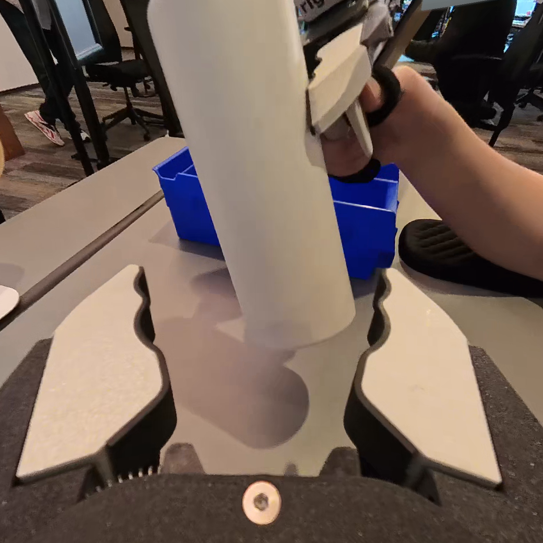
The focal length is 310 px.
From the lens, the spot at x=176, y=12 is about 13 centimetres away.
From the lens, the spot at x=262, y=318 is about 18 centimetres away.
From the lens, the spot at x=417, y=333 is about 9 centimetres away.
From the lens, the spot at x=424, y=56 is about 181 centimetres away.
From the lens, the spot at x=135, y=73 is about 261 centimetres away.
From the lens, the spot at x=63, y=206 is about 51 centimetres away.
